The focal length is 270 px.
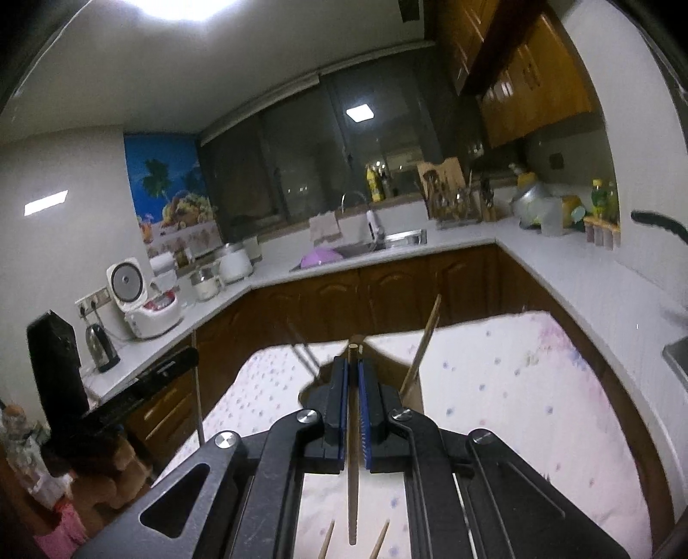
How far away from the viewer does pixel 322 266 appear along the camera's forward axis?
143.3cm

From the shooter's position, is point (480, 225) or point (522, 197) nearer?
point (522, 197)

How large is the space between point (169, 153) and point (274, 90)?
1047mm

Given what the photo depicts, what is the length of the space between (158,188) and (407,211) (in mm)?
1935

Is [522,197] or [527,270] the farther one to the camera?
[522,197]

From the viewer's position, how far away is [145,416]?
2.526ft

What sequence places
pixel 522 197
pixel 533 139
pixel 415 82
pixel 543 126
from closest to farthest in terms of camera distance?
1. pixel 543 126
2. pixel 522 197
3. pixel 533 139
4. pixel 415 82

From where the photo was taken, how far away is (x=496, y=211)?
1.46 metres

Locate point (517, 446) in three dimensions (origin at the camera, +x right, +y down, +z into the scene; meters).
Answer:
(0.233, 0.210, 0.268)

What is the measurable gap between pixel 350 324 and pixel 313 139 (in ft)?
4.78

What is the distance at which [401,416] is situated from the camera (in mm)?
78

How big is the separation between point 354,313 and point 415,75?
1782mm

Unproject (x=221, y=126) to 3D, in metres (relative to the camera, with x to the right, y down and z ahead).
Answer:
(-1.184, -1.556, 1.871)

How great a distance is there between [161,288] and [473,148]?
2.35 meters

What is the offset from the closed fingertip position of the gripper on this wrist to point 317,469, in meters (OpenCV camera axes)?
(-0.011, 0.015, -0.063)

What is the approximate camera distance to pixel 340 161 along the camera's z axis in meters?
1.83

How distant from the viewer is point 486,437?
6.4 centimetres

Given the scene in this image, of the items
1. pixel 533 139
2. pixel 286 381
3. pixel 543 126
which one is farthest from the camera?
pixel 533 139

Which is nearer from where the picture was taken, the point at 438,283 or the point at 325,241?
the point at 438,283

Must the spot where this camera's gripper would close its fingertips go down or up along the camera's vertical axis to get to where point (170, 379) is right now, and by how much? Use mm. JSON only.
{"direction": "down", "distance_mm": 33}

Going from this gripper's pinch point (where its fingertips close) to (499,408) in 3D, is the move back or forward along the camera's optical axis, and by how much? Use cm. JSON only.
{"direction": "forward", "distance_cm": 21.5}

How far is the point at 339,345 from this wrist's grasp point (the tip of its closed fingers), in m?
0.56

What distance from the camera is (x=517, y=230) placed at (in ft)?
3.56

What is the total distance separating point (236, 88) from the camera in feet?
4.68

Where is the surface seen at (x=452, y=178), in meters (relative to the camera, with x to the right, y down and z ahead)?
(0.615, -0.699, 1.397)

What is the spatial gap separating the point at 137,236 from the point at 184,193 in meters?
0.74

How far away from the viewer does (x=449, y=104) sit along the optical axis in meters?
1.44
